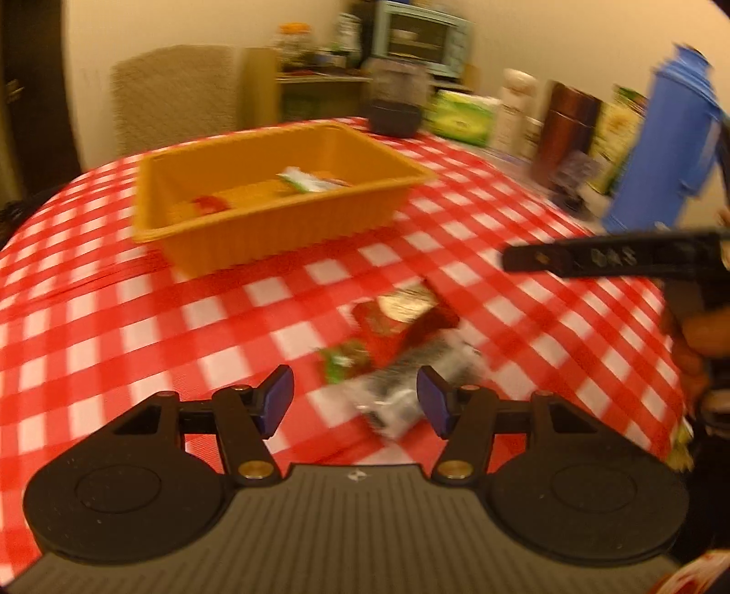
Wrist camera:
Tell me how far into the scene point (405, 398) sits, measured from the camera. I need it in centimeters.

18.0cm

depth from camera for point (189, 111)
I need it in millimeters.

931mm

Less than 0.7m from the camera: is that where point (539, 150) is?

Yes

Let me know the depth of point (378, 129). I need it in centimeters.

59.6cm

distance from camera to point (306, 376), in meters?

0.211m

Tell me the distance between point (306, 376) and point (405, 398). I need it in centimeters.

6.7cm

